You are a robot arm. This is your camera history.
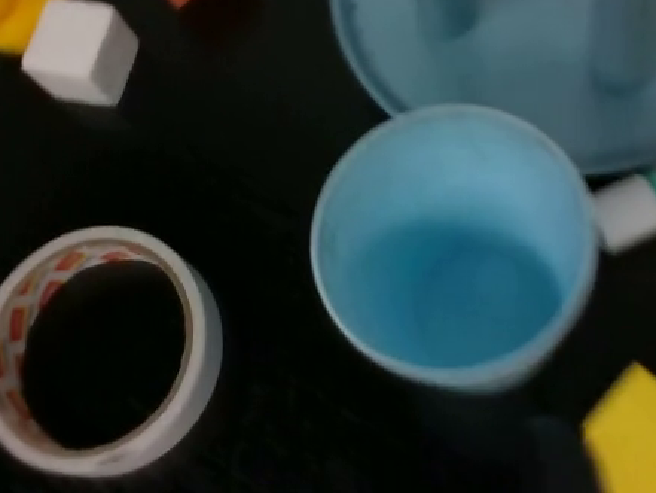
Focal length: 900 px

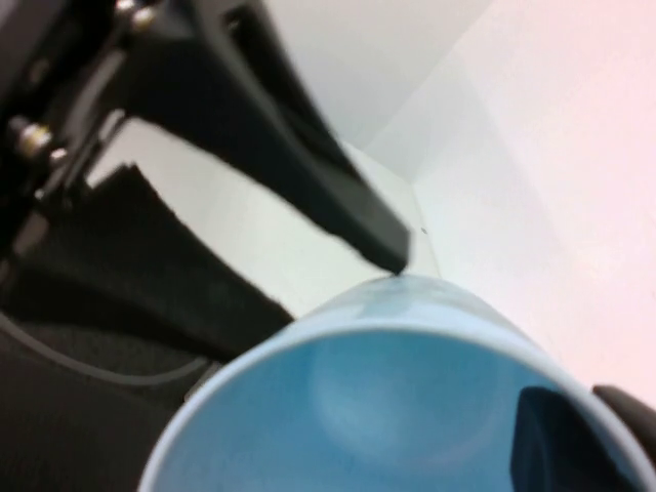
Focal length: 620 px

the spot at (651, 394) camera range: 569mm
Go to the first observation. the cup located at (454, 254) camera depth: 307mm
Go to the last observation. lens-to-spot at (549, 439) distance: 92mm
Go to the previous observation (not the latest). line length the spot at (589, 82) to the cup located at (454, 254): 83mm
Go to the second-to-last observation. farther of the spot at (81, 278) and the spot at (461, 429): the spot at (81, 278)
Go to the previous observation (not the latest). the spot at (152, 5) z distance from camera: 403mm
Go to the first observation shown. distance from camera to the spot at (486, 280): 304mm
